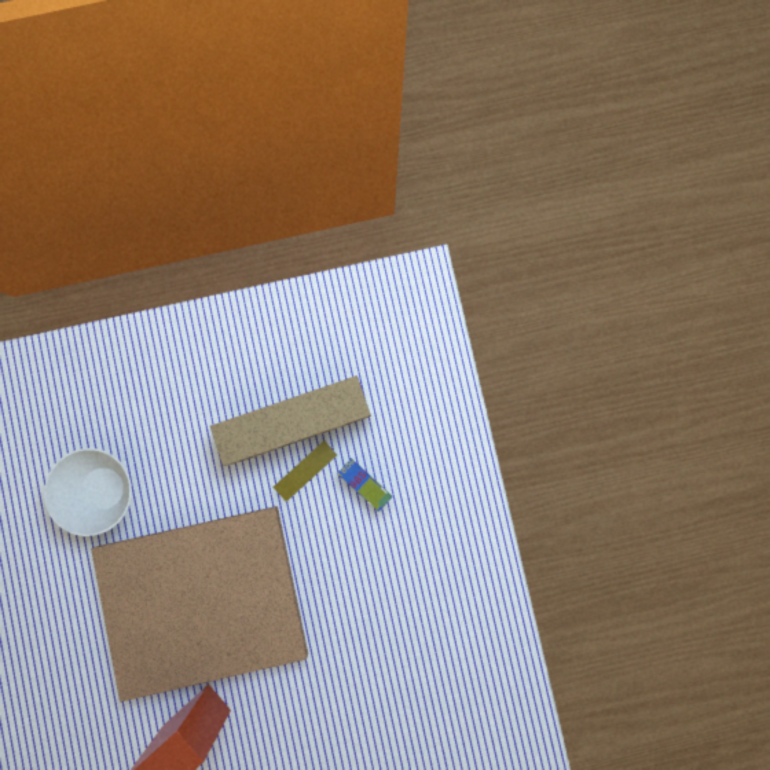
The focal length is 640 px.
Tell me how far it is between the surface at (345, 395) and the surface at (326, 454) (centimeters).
9
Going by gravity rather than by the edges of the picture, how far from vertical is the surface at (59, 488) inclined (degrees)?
30
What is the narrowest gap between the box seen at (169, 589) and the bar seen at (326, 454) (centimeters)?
1
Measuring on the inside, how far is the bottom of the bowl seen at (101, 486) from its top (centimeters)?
4
